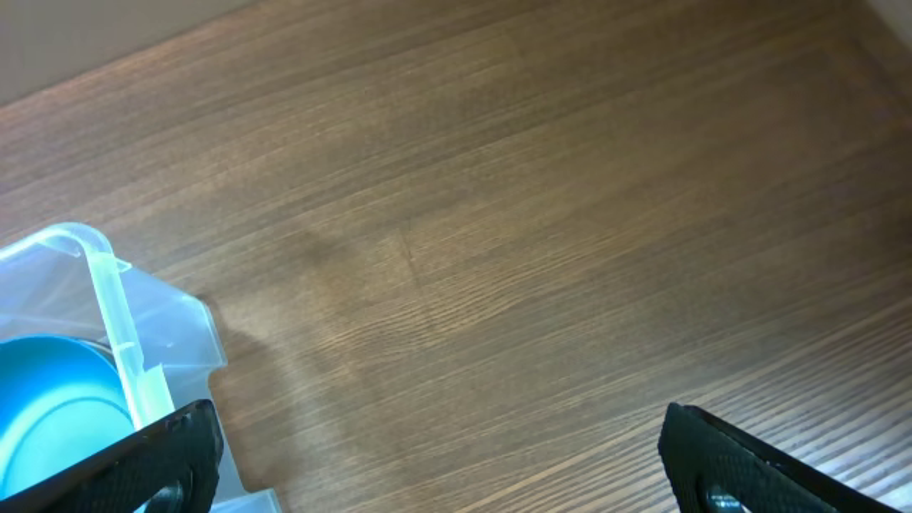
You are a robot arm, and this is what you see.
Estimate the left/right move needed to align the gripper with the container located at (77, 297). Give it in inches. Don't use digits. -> ten inches left
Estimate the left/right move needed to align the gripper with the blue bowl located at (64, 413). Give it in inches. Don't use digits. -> eleven inches left
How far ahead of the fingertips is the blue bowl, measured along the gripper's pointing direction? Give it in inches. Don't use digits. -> seven inches
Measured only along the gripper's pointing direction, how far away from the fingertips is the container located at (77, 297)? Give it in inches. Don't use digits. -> eight inches
